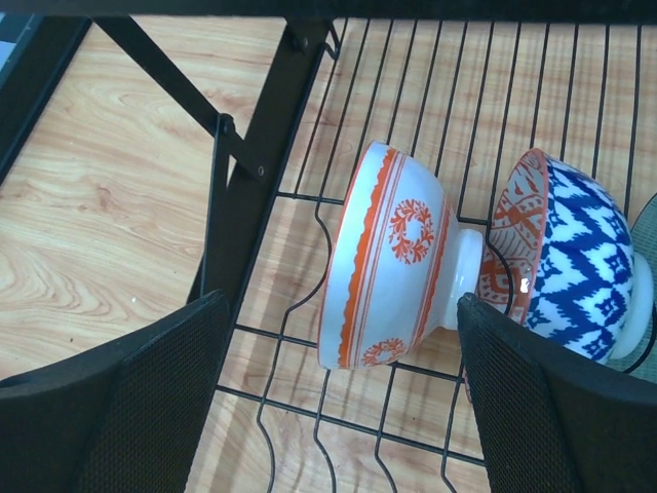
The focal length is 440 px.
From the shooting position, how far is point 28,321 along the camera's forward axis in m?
0.36

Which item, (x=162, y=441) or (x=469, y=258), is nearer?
(x=162, y=441)

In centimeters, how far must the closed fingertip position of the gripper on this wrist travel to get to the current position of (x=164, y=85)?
11.9

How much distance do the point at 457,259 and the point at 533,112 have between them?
0.513 feet

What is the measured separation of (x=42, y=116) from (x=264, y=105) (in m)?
0.28

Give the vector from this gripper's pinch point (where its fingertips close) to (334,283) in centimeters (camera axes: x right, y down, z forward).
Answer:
(-0.2, -0.5, 1.8)

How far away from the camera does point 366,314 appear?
172 mm

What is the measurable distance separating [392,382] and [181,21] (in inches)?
14.58

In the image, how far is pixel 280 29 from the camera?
0.38m

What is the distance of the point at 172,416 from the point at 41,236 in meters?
0.34

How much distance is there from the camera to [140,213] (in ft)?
1.18

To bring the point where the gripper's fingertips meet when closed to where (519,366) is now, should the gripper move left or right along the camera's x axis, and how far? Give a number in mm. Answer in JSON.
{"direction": "right", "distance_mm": 36}

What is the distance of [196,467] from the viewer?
281 mm

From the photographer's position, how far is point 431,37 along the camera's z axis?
32.1 cm

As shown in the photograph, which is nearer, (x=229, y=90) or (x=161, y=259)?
(x=161, y=259)

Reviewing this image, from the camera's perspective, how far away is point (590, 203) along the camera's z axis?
0.15 meters

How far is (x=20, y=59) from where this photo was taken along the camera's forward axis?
0.41 m

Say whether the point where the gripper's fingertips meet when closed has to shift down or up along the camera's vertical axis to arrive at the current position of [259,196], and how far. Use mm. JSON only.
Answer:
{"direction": "up", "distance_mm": 50}

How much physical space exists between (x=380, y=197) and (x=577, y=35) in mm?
227

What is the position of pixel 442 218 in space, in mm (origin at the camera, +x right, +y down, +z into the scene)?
(49, -12, 183)

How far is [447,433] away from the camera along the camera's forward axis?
23.6 centimetres

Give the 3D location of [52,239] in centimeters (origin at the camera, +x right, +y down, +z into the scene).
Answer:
(-22.6, -0.6, 37.7)

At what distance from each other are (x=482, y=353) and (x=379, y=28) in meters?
0.30

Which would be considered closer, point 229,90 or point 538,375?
point 538,375

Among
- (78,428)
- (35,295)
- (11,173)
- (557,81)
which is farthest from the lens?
(11,173)

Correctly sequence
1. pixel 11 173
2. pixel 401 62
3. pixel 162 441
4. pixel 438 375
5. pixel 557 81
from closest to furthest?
pixel 162 441, pixel 438 375, pixel 557 81, pixel 401 62, pixel 11 173

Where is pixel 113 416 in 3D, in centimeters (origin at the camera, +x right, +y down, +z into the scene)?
(-4.0, 3.2, 8.5)
